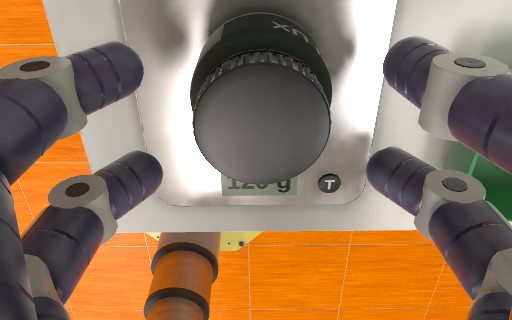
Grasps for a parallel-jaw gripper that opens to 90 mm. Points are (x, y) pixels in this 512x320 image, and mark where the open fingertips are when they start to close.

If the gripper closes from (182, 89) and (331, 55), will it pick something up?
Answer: Yes

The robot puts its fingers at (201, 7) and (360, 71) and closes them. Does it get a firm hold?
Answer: No

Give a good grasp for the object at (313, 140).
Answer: [[182, 99], [343, 92]]

